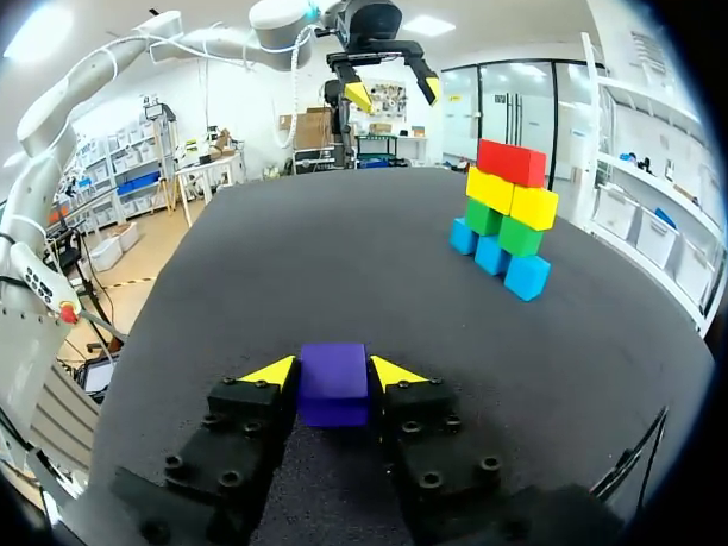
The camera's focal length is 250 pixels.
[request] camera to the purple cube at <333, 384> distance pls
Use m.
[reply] 0.09
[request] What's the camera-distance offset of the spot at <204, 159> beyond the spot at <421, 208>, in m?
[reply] 1.19
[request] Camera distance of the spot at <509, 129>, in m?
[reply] 3.09
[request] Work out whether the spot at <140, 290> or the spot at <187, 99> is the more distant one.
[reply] spot at <187, 99>
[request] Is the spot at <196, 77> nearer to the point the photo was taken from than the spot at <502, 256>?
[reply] No.
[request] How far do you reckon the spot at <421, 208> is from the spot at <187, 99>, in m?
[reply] 4.46
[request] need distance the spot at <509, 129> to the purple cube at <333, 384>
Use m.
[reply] 4.52
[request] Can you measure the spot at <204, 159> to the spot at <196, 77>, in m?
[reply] 2.72
